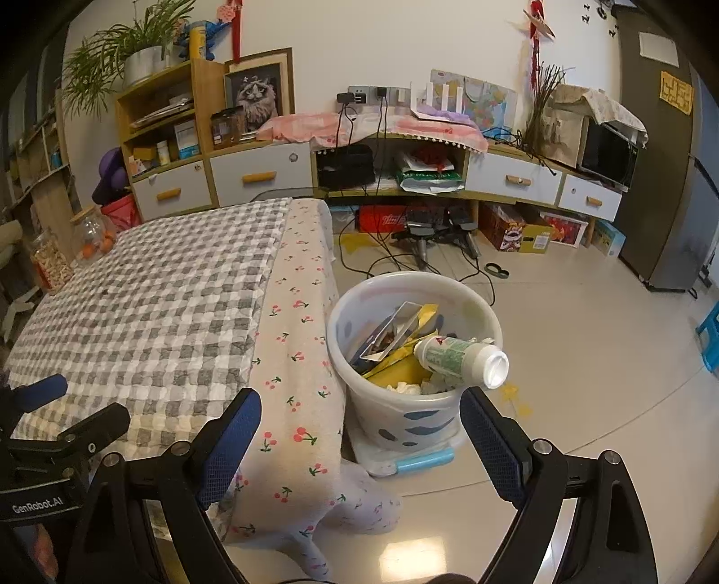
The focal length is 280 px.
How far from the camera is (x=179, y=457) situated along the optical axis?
0.061 metres

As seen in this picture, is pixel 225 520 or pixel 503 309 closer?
pixel 225 520

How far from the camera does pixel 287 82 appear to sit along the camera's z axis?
782 millimetres

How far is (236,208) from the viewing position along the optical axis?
51.8cm

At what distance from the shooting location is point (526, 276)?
876mm

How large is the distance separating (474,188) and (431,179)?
18.3cm

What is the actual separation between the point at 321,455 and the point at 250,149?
3.044 feet

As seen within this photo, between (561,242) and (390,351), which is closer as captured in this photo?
(390,351)

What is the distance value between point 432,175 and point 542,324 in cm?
62.7

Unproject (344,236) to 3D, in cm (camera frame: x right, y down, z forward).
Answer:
(-6.1, -30.4, 102.3)

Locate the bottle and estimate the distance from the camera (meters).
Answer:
[463, 360], 0.206 meters

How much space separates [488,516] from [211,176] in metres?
1.215

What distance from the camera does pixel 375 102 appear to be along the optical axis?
0.830 m

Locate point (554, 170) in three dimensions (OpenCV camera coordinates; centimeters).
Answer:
(79.1, -59.9, 81.3)

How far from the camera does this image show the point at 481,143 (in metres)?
0.771

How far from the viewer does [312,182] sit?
85.5 centimetres

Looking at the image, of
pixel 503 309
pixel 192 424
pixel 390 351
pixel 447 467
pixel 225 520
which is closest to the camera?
pixel 225 520

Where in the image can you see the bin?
(360, 305)

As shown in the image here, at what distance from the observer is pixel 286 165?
0.797 m
